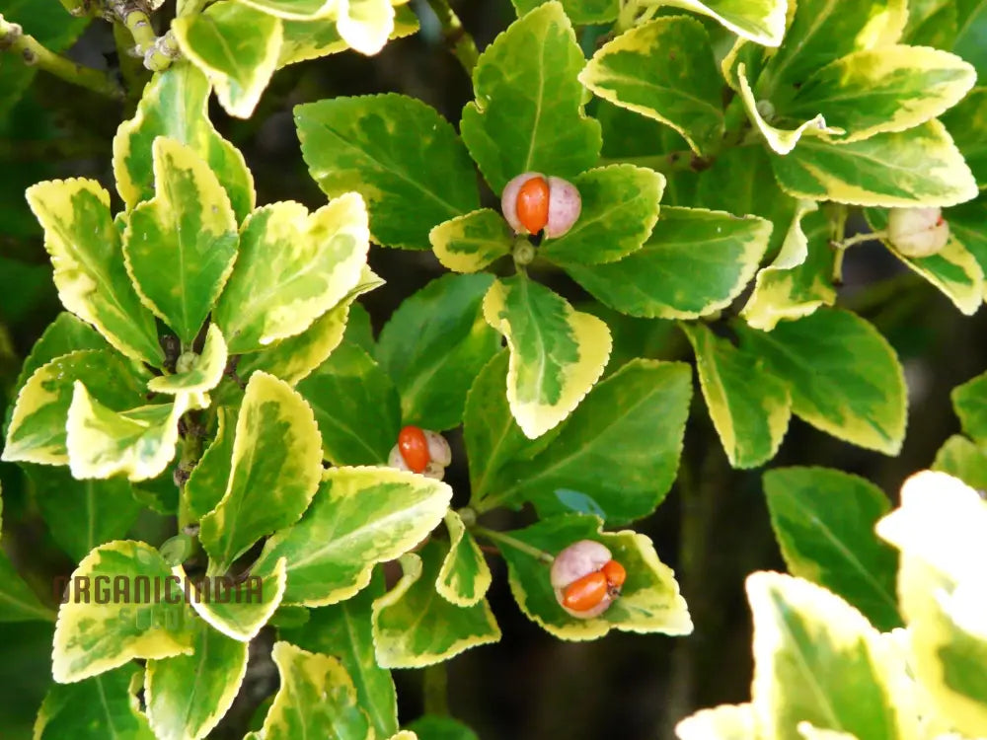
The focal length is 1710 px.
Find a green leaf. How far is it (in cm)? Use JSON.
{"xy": [610, 448], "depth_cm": 23.8}
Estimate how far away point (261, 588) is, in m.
0.208
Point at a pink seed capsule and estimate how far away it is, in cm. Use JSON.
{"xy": [541, 204], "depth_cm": 22.1}
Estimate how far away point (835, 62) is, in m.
0.228
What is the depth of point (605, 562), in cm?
22.5
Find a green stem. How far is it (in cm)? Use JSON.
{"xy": [512, 543], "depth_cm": 23.7}
